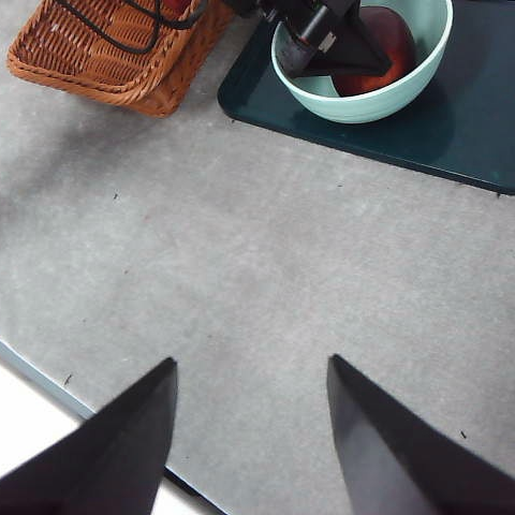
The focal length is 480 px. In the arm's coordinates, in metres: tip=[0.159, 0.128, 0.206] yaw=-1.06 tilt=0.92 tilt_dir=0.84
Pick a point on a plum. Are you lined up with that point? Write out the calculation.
Plum: at (381, 49)
Where the gripper would land if lowered straight down: (375, 450)
Offset right in the picture ≈ 0.039 m
Offset up in the picture ≈ 0.236 m
Picture right, in the arm's axes = (cos(yaw), sin(yaw)) = (cos(-1.06), sin(-1.06)) = (0.489, -0.872)
Picture up, in the arm's axes = (-sin(yaw), cos(yaw)) = (0.872, 0.489)
Move = offset right × picture right + offset up × picture up = 0.039 × (0.489, -0.872) + 0.236 × (0.872, 0.489) = (0.225, 0.081) m
New position = tip + move = (0.159, 0.128) + (0.225, 0.081) = (0.384, 0.209) m
Distance to move = √(0.225² + 0.081²) = 0.239 m
Lined up (within 0.02 m)? 0.239 ≥ 0.02, so no
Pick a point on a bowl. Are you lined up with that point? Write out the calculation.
Bowl: at (358, 106)
Where the gripper would land if lowered straight down: (375, 450)
Offset right in the picture ≈ 0.021 m (measured in the arm's xy plane; from this camera angle, the point appears left of the landing spot)
Offset up in the picture ≈ 0.200 m
Picture right, in the arm's axes = (cos(yaw), sin(yaw)) = (cos(-1.06), sin(-1.06)) = (0.489, -0.872)
Picture up, in the arm's axes = (-sin(yaw), cos(yaw)) = (0.872, 0.489)
Move = offset right × picture right + offset up × picture up = 0.021 × (0.489, -0.872) + 0.200 × (0.872, 0.489) = (0.185, 0.079) m
New position = tip + move = (0.159, 0.128) + (0.185, 0.079) = (0.344, 0.207) m
Distance to move = √(0.185² + 0.079²) = 0.201 m
Lined up (within 0.02 m)? 0.201 ≥ 0.02, so no
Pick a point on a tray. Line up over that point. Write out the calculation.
Tray: at (500, 117)
Where the gripper would land if lowered straight down: (375, 450)
Offset right in the picture ≈ 0.105 m
Offset up in the picture ≈ 0.205 m
Picture right, in the arm's axes = (cos(yaw), sin(yaw)) = (cos(-1.06), sin(-1.06)) = (0.489, -0.872)
Picture up, in the arm's axes = (-sin(yaw), cos(yaw)) = (0.872, 0.489)
Move = offset right × picture right + offset up × picture up = 0.105 × (0.489, -0.872) + 0.205 × (0.872, 0.489) = (0.230, 0.009) m
New position = tip + move = (0.159, 0.128) + (0.230, 0.009) = (0.389, 0.137) m
Distance to move = √(0.230² + 0.009²) = 0.230 m
Lined up to begin with (within 0.02 m)? 0.230 ≥ 0.02, so no
